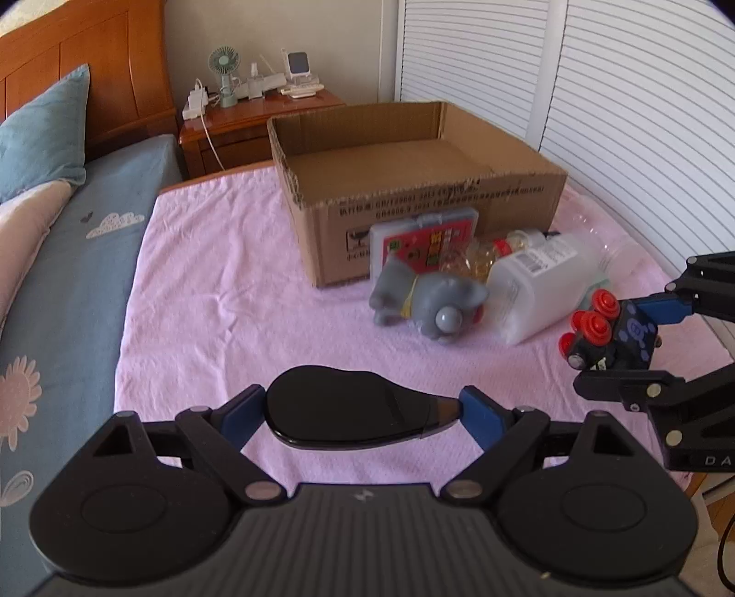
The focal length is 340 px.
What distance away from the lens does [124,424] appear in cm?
7.8

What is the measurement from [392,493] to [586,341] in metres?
0.139

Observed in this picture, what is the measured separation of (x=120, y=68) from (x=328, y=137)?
2.804 feet

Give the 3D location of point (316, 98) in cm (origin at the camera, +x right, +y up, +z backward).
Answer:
(-13.8, 62.8, -88.0)

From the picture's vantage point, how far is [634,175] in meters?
0.432

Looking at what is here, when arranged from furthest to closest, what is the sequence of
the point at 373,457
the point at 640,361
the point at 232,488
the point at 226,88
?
1. the point at 226,88
2. the point at 373,457
3. the point at 640,361
4. the point at 232,488

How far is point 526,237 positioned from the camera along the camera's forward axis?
0.834 feet

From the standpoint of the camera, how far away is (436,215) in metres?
0.243

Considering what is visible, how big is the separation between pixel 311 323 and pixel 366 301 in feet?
0.146

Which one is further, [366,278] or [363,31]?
[363,31]

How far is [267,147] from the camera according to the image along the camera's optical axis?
85.2cm

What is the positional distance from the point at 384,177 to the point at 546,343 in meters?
0.248

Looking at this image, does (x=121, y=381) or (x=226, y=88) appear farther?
(x=226, y=88)

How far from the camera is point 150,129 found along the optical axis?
79.1 centimetres

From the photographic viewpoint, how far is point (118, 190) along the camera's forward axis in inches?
23.02

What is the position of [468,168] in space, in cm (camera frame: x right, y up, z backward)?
(13.0, 17.4, -38.4)

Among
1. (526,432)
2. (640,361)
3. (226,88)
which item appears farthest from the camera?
(226,88)

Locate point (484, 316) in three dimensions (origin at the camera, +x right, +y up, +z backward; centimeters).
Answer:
(9.0, -0.6, -24.1)

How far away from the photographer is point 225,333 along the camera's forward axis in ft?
0.778

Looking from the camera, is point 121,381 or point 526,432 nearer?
point 526,432

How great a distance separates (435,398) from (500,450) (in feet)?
0.210

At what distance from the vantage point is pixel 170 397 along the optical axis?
0.663ft

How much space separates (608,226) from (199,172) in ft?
3.083
